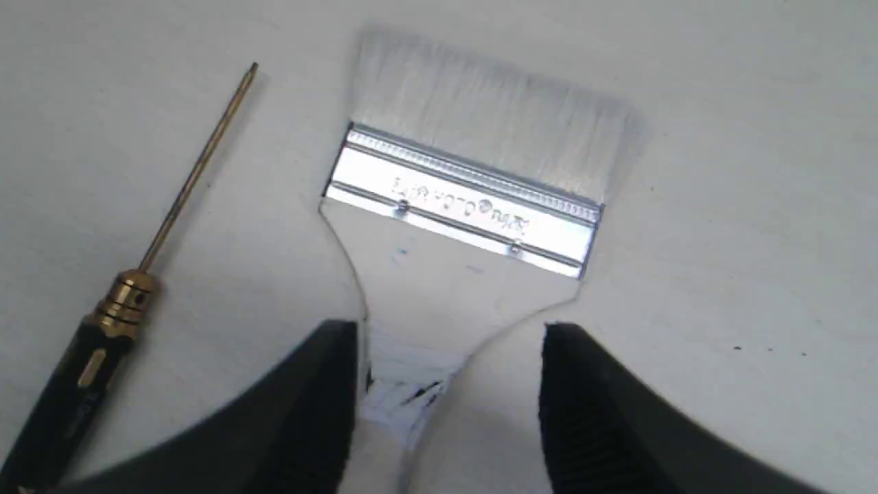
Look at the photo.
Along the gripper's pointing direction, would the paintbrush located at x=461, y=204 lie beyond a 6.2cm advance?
yes
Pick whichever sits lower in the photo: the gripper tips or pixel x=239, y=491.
pixel x=239, y=491
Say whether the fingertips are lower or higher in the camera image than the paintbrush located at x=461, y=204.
lower
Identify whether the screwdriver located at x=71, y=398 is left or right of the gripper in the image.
left
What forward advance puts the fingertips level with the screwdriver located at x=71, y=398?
around 0.058m
